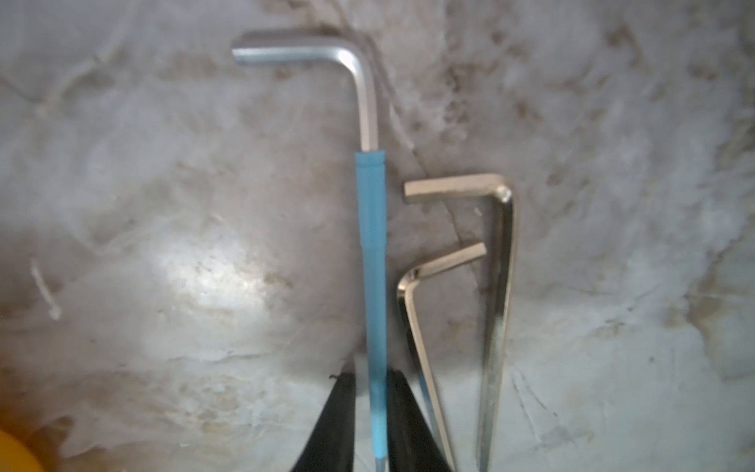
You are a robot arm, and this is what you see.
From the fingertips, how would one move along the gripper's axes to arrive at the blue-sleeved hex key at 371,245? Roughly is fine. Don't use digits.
left: zero centimetres, up: five centimetres and forward: zero centimetres
